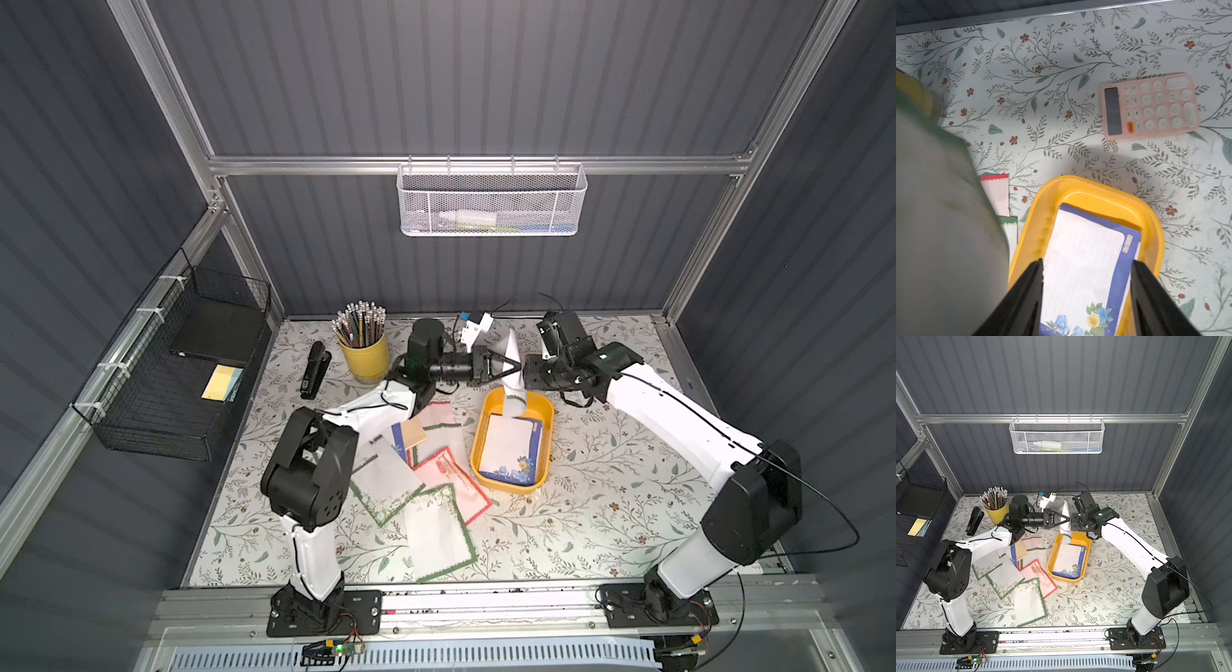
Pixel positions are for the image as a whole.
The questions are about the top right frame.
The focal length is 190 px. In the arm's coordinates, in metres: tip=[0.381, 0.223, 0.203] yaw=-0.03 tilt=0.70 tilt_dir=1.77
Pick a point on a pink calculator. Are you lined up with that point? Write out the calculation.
Pink calculator: pixel (1150, 106)
Spot straight below the gripper: (1114, 233)
Error right in the picture: about 0.058 m
Error up in the picture: about 0.174 m
Picture right, in the arm's axes = (cos(yaw), sin(yaw)) = (cos(-0.03), sin(-0.03)) = (1.000, -0.030)
Picture up, in the arm's axes = (-sin(yaw), cos(yaw)) = (0.030, 1.000)
Move = error right * picture right + error up * picture up = 0.058 * (1.000, -0.030) + 0.174 * (0.030, 1.000) = (0.063, 0.172) m
Target = tip + move = (0.381, 0.223) + (0.063, 0.172) = (0.444, 0.395) m
Distance to move = sqrt(0.063^2 + 0.172^2) = 0.183 m
Lined up (within 0.02 m)? 0.183 >= 0.02, so no
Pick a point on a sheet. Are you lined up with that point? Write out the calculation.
Sheet: pixel (1083, 258)
Spot straight below the gripper: (1114, 233)
Error right in the picture: about -0.044 m
Error up in the picture: about -0.032 m
Picture right, in the arm's axes = (cos(yaw), sin(yaw)) = (cos(-0.03), sin(-0.03)) = (1.000, -0.030)
Picture up, in the arm's axes = (-sin(yaw), cos(yaw)) = (0.030, 1.000)
Move = error right * picture right + error up * picture up = -0.044 * (1.000, -0.030) + (-0.032) * (0.030, 1.000) = (-0.045, -0.031) m
Target = tip + move = (0.381, 0.223) + (-0.045, -0.031) = (0.336, 0.192) m
Distance to move = sqrt((-0.045)^2 + (-0.031)^2) = 0.055 m
Lined up (within 0.02 m)? 0.055 >= 0.02, so no
